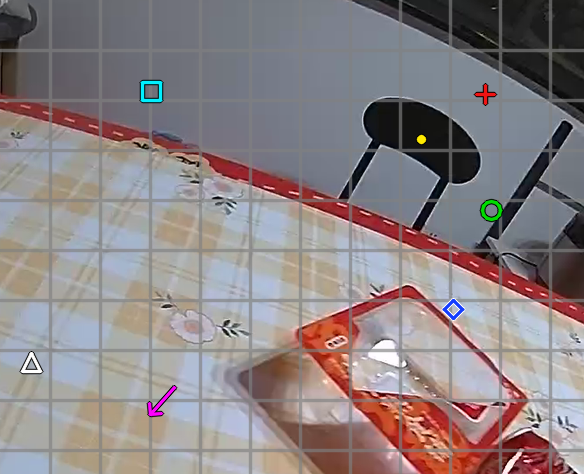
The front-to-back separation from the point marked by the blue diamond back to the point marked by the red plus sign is 84cm.
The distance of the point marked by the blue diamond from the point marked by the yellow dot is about 62cm.
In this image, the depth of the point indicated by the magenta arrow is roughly 28cm.
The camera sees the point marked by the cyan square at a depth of 124cm.
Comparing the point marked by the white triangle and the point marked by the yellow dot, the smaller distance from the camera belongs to the point marked by the white triangle.
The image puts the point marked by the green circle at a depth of 155cm.
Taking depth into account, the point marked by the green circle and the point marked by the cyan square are 101cm apart.
